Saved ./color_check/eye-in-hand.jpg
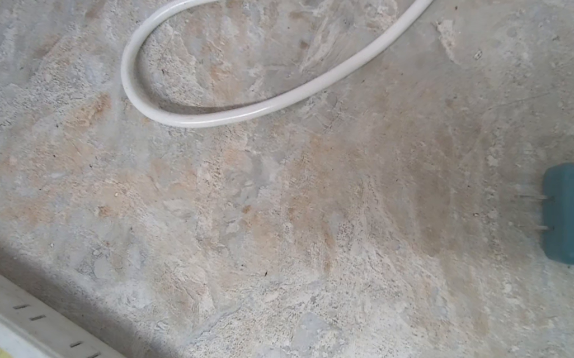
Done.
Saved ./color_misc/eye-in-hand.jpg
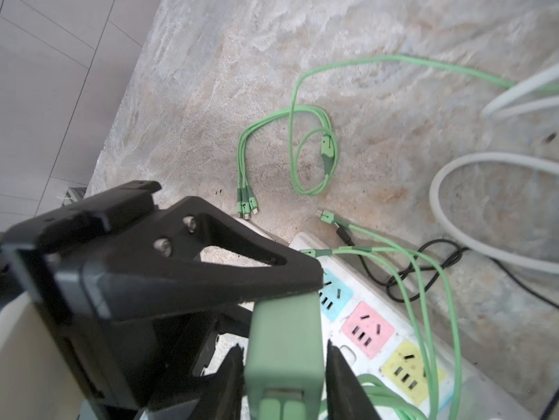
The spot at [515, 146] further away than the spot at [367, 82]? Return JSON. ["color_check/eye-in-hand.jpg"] {"answer": false}
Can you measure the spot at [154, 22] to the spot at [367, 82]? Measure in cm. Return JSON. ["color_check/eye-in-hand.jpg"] {"answer_cm": 13.7}
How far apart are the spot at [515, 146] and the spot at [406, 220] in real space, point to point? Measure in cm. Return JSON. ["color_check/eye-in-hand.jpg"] {"answer_cm": 6.6}
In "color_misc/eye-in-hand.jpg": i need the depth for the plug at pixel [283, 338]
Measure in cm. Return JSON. {"answer_cm": 7.4}
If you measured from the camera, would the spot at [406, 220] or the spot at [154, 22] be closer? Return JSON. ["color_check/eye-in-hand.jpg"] {"answer": "spot at [406, 220]"}
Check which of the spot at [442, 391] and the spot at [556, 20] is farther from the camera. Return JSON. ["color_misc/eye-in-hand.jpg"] {"answer": "spot at [556, 20]"}
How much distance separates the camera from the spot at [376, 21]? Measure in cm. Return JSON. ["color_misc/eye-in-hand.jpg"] {"answer_cm": 27.1}
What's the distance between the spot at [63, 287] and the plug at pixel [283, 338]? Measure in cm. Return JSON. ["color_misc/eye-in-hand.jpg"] {"answer_cm": 7.2}
